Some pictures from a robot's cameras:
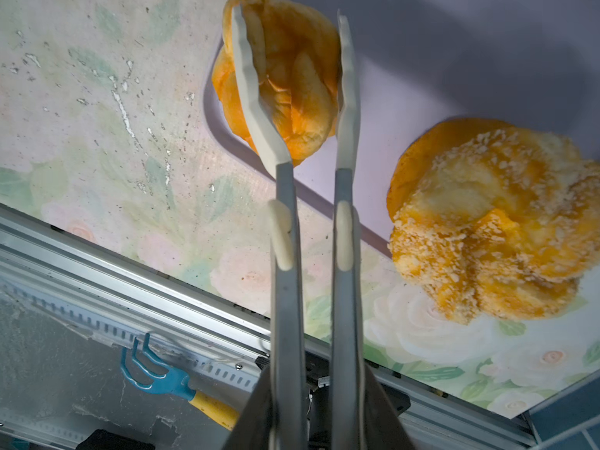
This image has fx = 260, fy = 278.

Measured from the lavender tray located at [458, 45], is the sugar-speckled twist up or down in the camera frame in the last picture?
Down
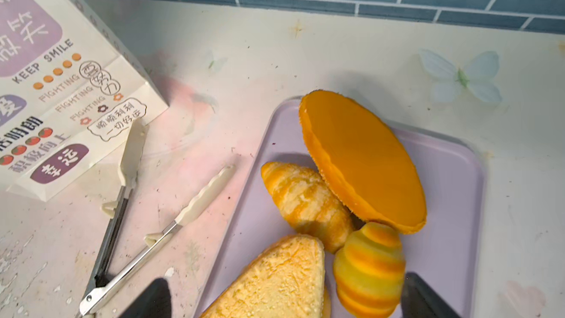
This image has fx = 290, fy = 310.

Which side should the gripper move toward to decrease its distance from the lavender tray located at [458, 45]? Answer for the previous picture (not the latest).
Right
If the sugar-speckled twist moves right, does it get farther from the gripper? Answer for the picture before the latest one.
Yep
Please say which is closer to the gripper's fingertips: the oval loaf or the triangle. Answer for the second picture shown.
The triangle
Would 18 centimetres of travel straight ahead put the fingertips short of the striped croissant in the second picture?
Nope
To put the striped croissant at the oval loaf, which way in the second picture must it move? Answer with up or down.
Up
